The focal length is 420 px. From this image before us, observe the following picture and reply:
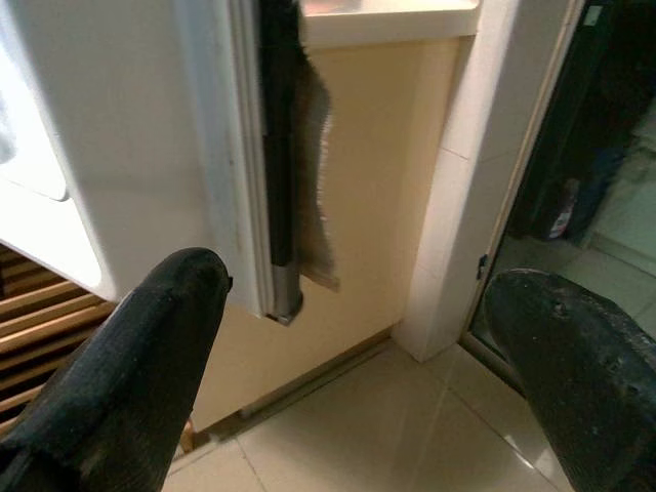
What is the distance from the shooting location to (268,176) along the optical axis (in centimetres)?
25.8

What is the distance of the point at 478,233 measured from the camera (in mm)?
867

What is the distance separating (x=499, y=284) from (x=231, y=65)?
0.599 feet

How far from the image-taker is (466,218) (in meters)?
0.821

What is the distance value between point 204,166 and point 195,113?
0.109ft

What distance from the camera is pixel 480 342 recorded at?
3.237ft

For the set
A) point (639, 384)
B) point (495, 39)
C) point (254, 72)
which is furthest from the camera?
point (495, 39)

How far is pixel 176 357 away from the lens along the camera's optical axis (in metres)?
0.071

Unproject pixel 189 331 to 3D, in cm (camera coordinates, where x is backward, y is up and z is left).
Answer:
(-7.7, -1.7, 2.6)

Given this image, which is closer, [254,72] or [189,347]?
[189,347]

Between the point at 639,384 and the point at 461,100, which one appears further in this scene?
the point at 461,100

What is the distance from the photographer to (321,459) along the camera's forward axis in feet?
2.708

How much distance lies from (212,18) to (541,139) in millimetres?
819

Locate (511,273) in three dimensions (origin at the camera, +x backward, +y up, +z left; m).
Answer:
(-0.094, -0.007, -0.041)

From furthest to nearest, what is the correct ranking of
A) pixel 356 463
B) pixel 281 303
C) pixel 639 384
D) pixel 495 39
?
1. pixel 356 463
2. pixel 495 39
3. pixel 281 303
4. pixel 639 384

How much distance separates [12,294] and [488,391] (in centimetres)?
89.7

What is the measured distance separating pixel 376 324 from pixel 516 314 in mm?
892

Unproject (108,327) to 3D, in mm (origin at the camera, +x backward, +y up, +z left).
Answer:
(-66, -14, 35)

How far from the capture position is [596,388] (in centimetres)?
6.7

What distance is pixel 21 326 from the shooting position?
1.875ft

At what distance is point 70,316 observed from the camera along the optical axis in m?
0.598

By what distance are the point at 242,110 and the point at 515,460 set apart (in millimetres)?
882
